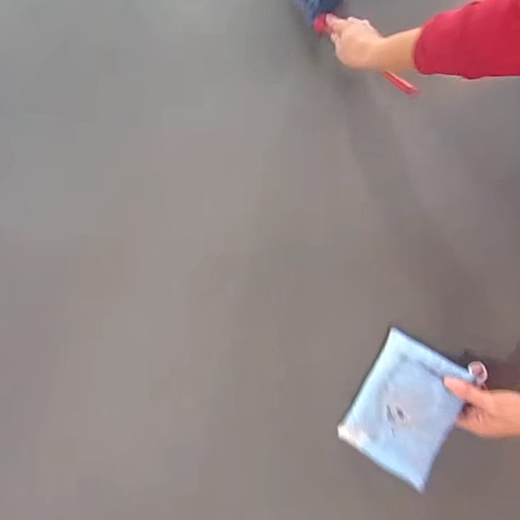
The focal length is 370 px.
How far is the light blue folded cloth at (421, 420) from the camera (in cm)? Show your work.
Edges: (439, 353), (376, 464)
True size: about 17.1 cm
Apparent size = sqrt((439 - 376)^2 + (464 - 353)^2) = 128 px
Depth = focal length * true size / apparent size = 370 * 17.1 / 128 = 49.4 cm
